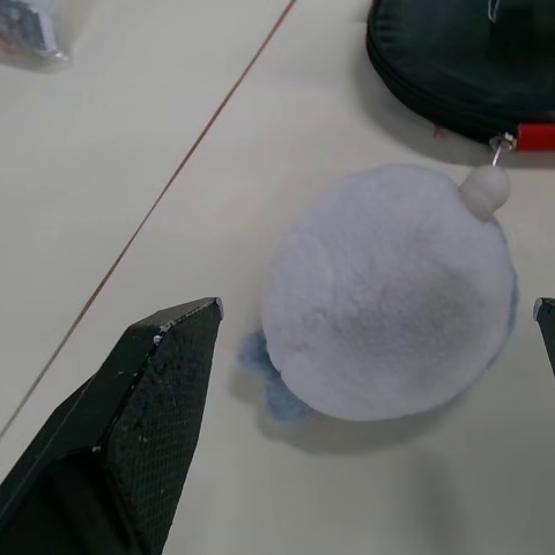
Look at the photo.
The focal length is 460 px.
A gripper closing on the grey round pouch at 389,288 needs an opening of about 7.6 centimeters.
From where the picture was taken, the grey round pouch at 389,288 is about 12.5 centimeters away.
